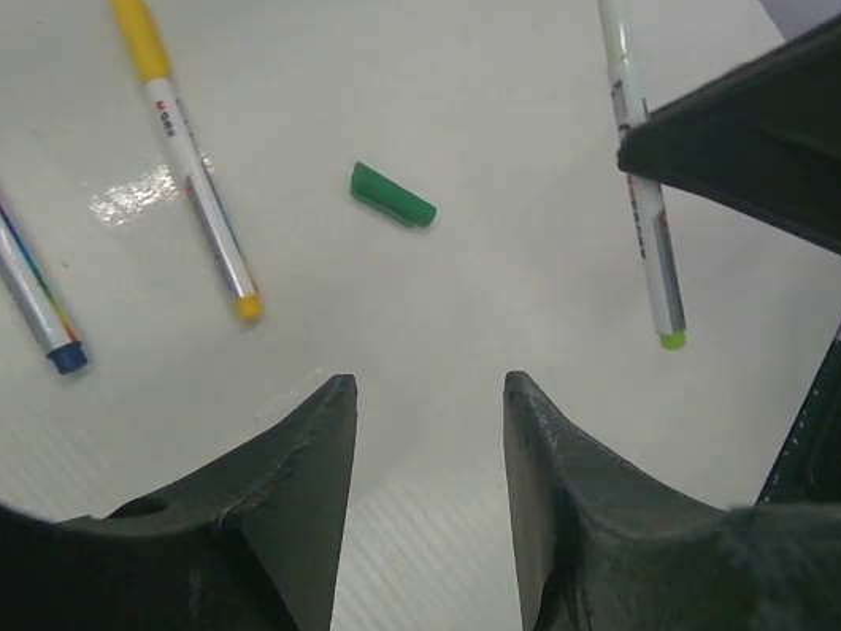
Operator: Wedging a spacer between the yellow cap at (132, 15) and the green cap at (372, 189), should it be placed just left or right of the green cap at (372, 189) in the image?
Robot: Left.
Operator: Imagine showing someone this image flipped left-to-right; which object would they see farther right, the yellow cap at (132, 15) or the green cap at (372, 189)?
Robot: The yellow cap.
